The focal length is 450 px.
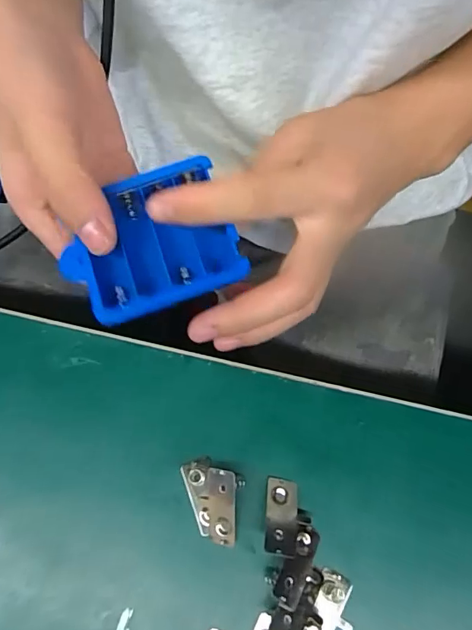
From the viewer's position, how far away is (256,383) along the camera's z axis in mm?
203

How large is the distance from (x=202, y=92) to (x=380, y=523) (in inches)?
11.18

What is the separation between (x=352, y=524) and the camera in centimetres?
18.6

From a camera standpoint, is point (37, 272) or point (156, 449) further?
point (37, 272)

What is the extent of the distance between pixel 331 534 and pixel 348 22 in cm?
25.6

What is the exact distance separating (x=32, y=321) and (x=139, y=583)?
0.12 m

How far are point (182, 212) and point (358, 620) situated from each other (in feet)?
0.58

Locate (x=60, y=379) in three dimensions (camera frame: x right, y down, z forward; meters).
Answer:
(-0.079, 0.029, 0.204)

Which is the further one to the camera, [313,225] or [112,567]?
[313,225]

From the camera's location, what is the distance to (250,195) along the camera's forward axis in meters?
0.19

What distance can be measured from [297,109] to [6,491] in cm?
27.5

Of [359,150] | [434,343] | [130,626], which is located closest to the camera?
[130,626]

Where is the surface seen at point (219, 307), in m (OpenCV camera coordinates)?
(-0.007, -0.003, 0.198)

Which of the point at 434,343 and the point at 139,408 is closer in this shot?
the point at 139,408

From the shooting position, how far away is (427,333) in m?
0.33

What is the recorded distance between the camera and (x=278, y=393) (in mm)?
202

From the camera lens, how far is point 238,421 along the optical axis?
19.7 centimetres

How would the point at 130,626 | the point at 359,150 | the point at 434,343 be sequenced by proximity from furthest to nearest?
the point at 434,343, the point at 359,150, the point at 130,626

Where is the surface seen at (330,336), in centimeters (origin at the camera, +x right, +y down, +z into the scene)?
(6.4, 1.4, 30.8)

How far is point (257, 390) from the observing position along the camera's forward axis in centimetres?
20.2

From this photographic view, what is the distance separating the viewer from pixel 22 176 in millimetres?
208

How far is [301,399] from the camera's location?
0.658 feet

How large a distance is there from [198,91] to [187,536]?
277 mm
